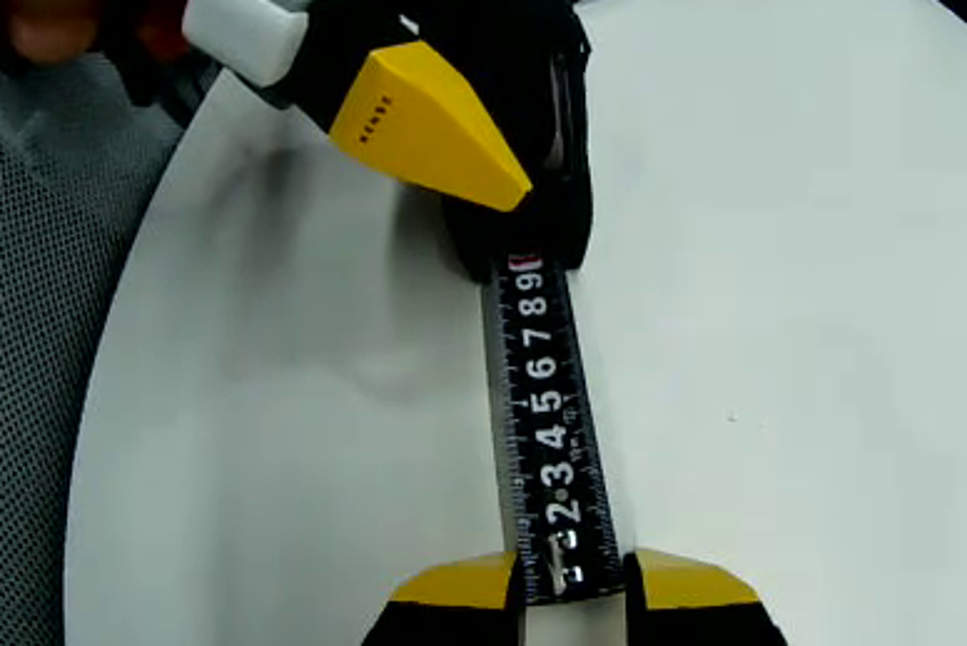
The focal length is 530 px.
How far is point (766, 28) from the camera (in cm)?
26.4
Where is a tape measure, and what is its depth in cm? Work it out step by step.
Location: (547, 447)
Edges: (498, 437), (591, 419)
Apparent size = sqrt((591 - 498)**2 + (437 - 419)**2) = 95 px
Real size ~ 2.3 cm
Depth = focal length * real size / apparent size = 530 * 2.3 / 95 = 12.8 cm
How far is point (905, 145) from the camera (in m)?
0.209
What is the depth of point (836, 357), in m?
0.153
